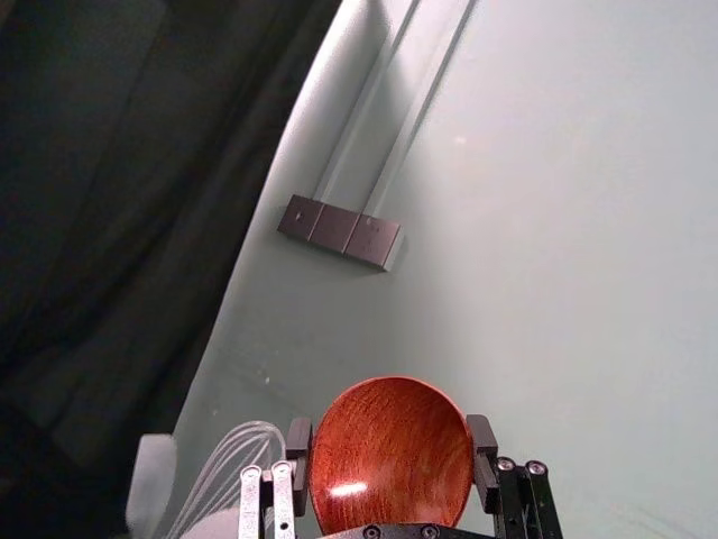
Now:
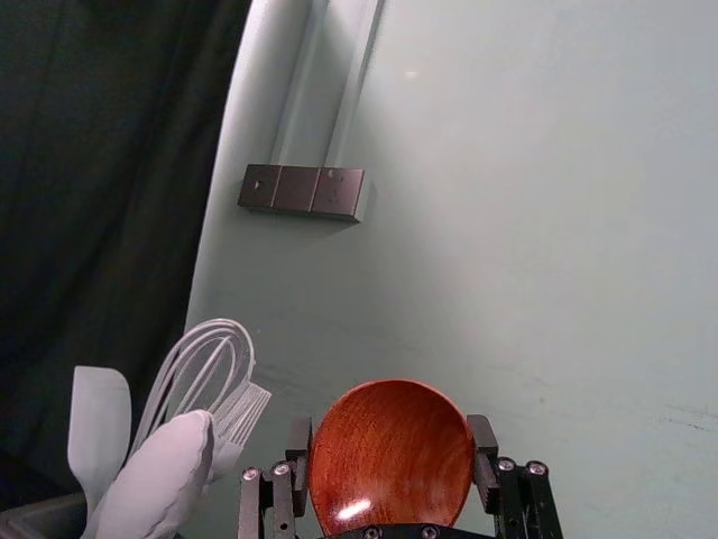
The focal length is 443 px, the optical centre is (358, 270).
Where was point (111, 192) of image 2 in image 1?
[166, 204]
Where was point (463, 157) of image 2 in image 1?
[494, 232]
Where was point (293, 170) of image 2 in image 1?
[333, 210]
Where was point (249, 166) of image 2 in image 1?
[294, 197]
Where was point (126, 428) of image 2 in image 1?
[173, 480]
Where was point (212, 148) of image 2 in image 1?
[263, 174]
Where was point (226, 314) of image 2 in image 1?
[249, 330]
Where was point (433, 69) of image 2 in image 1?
[481, 141]
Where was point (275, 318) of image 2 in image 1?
[293, 343]
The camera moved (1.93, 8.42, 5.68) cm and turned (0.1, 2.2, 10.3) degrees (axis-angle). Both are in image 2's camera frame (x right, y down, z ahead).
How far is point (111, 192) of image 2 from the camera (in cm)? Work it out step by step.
In image 1: (166, 204)
Lens distortion: small
Without the rotation = (166, 204) rotated by (-0.1, -2.2, -10.3) degrees = (137, 241)
Parallax in y = 241 − 192 = 49 px
Pixels from centre = 241 − 270 = -29 px
Depth = (focal length × move down − pixels from centre × move ahead) ÷ parallax = (443 × 8.42 − (-29) × 5.68) ÷ 49 = (3730.06 − (-164.72)) ÷ 49 = 3894.78 ÷ 49 = 79.5 cm
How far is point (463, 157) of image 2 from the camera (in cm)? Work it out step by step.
In image 1: (494, 232)
Lens distortion: small
Without the rotation = (494, 232) rotated by (-0.1, -2.2, -10.3) degrees = (467, 211)
Parallax in y = 211 − 157 = 54 px
Pixels from centre = 211 − 270 = -59 px
Depth = (focal length × move down − pixels from centre × move ahead) ÷ parallax = (443 × 8.42 − (-59) × 5.68) ÷ 54 = (3730.06 − (-335.12)) ÷ 54 = 4065.18 ÷ 54 = 75.3 cm
